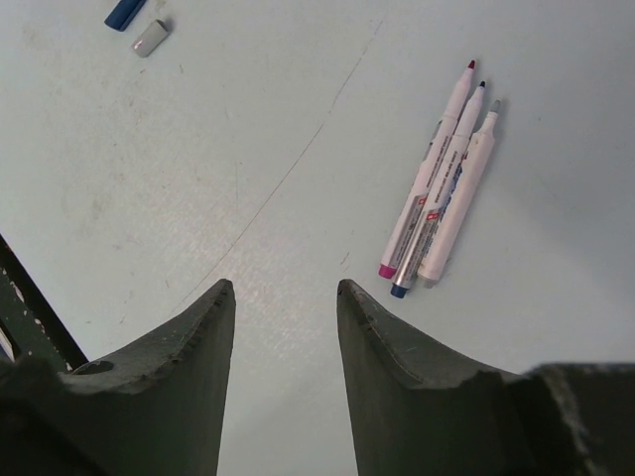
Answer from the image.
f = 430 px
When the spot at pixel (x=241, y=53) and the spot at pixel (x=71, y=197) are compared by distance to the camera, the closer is the spot at pixel (x=241, y=53).
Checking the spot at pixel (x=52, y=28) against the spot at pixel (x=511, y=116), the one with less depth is the spot at pixel (x=511, y=116).
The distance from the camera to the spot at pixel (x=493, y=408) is 43 millimetres.
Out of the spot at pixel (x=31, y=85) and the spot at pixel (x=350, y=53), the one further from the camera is the spot at pixel (x=31, y=85).
